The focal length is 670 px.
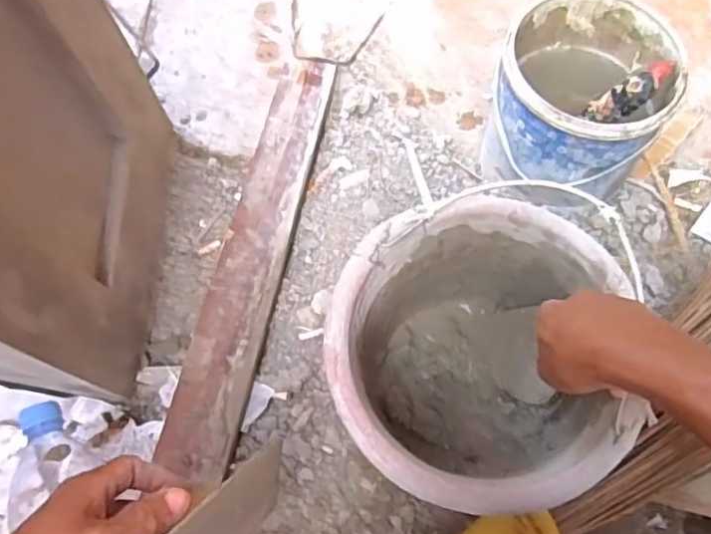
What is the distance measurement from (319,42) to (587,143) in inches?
16.32

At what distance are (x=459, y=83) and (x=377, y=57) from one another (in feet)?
0.37

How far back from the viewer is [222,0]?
3.005 feet

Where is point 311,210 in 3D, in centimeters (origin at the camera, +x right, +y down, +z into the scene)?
(-5.1, -6.6, 78.0)

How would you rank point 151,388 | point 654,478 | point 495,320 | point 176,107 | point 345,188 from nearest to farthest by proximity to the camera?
point 654,478, point 495,320, point 151,388, point 345,188, point 176,107

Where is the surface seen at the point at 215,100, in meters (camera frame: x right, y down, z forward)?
(-0.179, -0.214, 0.868)

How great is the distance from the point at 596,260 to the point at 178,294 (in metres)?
0.46

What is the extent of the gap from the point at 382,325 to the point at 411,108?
361 mm

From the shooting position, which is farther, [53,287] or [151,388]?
[151,388]

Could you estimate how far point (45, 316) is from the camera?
52.5 centimetres

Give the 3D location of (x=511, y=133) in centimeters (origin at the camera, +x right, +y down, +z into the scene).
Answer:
(16.0, -13.7, 67.5)

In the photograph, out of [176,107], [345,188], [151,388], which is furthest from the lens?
[176,107]

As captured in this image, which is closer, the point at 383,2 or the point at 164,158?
the point at 164,158

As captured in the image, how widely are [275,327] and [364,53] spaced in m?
0.40

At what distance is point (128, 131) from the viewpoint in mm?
701

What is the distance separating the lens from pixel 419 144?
2.654 feet

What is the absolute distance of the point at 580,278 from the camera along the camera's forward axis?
568 millimetres

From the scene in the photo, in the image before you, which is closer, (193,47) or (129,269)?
(129,269)

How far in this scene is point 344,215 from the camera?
766 millimetres

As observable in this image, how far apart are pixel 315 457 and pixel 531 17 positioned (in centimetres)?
49.9

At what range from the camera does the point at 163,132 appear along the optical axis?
79.8 cm

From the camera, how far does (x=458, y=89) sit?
853 millimetres

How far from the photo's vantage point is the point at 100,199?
65.0cm
